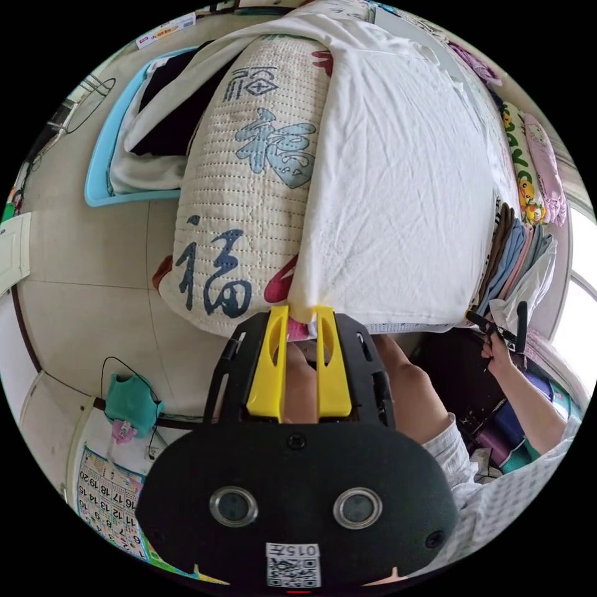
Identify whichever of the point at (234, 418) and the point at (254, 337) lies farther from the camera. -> The point at (254, 337).
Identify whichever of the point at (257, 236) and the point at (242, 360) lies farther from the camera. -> The point at (257, 236).
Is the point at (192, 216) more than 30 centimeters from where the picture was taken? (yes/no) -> No.
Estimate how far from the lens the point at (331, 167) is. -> About 15.2 centimeters.
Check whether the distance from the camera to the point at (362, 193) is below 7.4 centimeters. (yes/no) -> No.
